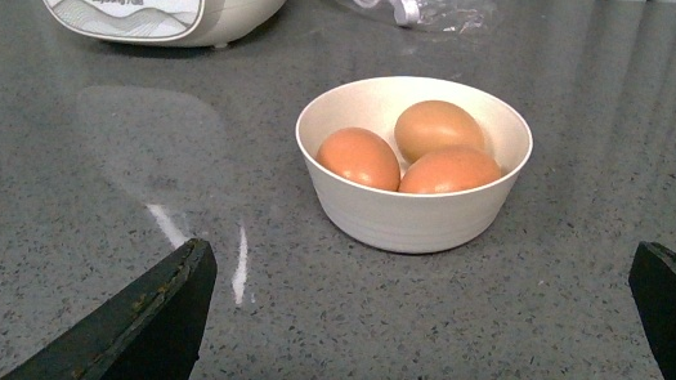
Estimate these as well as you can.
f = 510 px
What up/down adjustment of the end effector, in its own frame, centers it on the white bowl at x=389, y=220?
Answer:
down 7.5cm
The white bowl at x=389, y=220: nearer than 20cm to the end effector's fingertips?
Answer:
yes
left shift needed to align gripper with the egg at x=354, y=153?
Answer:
yes
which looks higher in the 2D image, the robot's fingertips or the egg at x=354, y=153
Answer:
the egg at x=354, y=153
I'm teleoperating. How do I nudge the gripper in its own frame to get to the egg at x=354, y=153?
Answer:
left 1.7cm, down 6.1cm, forward 13.7cm
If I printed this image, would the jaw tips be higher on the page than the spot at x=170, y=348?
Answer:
yes
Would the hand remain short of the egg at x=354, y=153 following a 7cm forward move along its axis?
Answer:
yes
